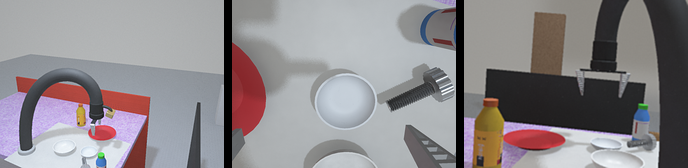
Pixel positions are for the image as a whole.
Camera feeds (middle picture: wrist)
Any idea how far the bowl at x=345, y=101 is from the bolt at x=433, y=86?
Approx. 12.7 centimeters.

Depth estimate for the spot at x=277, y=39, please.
Approx. 23.0 centimeters.

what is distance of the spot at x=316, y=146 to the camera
Approx. 29.3 centimeters.

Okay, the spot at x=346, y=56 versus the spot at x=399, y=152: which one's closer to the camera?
The spot at x=346, y=56.

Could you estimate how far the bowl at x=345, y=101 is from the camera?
Approx. 26.2 centimeters.

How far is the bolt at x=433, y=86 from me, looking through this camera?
Approx. 23.0 centimeters.

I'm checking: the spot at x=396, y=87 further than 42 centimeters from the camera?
No.

